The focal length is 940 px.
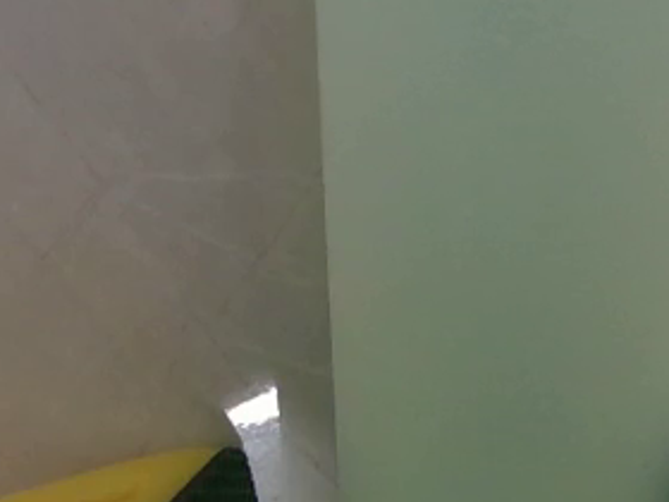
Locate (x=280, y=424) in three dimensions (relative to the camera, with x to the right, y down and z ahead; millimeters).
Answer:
(-5, 17, 96)

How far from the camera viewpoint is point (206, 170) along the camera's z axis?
0.083 metres

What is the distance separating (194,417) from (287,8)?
0.039 metres

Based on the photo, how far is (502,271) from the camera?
9.2 centimetres

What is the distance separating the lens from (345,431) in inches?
3.84

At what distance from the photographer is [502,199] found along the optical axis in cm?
8.8

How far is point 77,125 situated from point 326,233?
0.078 feet

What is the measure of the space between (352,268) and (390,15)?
24 mm

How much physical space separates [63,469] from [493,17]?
0.185ft

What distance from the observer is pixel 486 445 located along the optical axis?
9.9cm

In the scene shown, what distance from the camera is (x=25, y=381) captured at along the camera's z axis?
87 millimetres

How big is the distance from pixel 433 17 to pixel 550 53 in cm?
1.2

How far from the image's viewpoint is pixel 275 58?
8.1 cm

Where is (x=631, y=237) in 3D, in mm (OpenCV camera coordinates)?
(30, -1, 93)

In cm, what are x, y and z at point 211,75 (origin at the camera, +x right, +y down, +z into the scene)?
(-1.0, -1.5, 8.0)

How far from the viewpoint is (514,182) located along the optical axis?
88mm

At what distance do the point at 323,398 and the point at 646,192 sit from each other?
3.8 centimetres

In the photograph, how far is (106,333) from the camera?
87 millimetres
